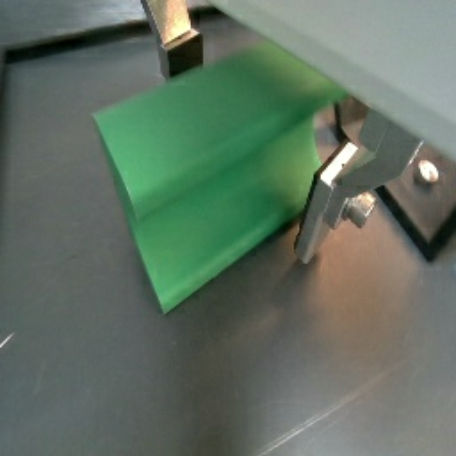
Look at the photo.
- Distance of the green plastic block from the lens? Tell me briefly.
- About 8.7 centimeters from the camera.
